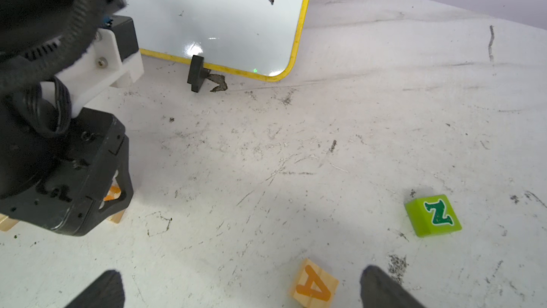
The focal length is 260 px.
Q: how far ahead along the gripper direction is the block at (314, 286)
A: 69 millimetres.
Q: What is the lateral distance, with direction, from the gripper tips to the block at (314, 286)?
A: Right by 59 millimetres.
